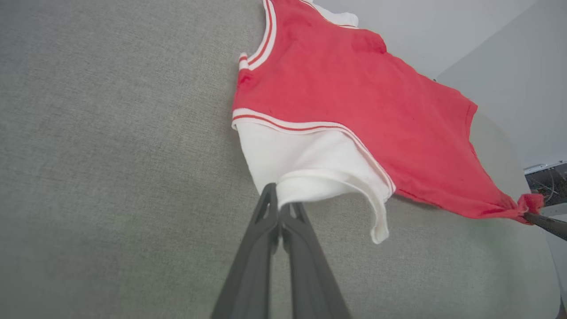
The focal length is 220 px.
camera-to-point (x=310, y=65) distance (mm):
263
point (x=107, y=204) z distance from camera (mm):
158
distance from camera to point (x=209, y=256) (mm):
175
